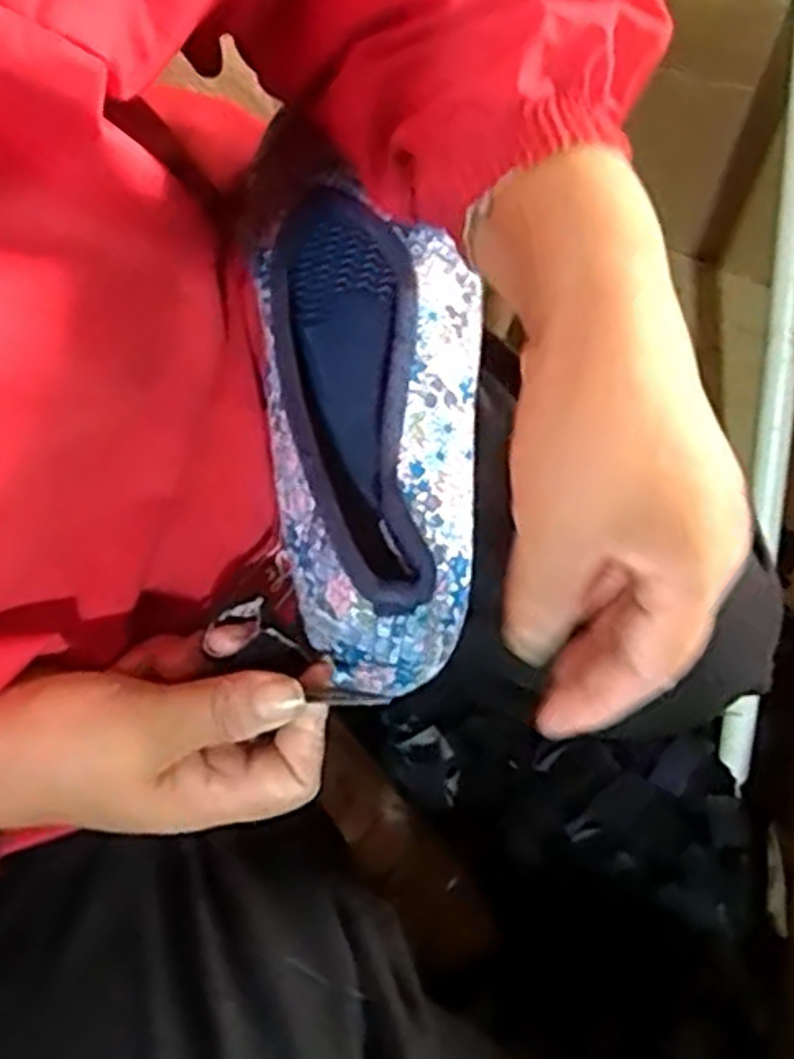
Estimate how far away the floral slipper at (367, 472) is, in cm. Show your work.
Opposite edges: (337, 175), (386, 703)
True size across the view ≈ 20.7 cm
Apparent size = √((386 − 337)² + (703 − 175)²) = 530 px
Focal length ≈ 950 px
Distance from the camera = focal length × true size ÷ apparent size = 950 × 20.7 ÷ 530 = 37.1 cm
